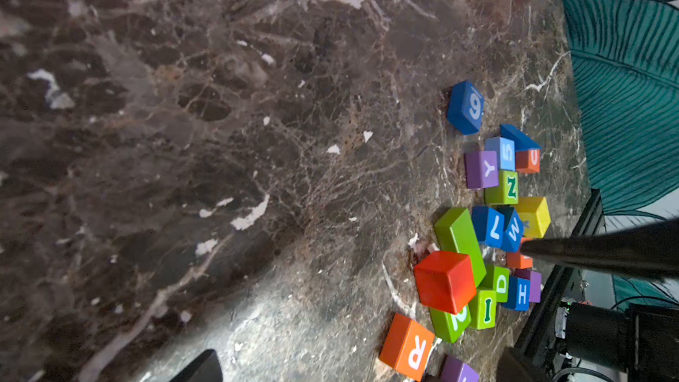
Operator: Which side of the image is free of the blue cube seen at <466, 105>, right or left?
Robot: left
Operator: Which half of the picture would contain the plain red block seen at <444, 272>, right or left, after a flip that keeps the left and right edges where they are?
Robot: right
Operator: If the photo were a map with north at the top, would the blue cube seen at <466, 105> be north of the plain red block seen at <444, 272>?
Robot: yes
